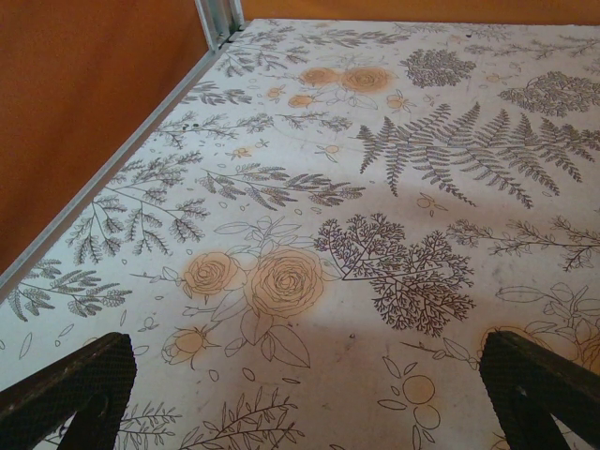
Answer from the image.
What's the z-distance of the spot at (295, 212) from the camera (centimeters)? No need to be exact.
Around 21 centimeters.
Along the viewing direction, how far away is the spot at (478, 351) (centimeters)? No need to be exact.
The spot at (478, 351) sits about 15 centimeters away.
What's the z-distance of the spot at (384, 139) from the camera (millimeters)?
Roughly 247 millimeters.
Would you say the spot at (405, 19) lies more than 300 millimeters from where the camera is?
Yes.
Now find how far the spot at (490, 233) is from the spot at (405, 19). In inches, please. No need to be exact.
About 12 inches, straight-line.
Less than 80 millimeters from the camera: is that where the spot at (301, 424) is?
No.
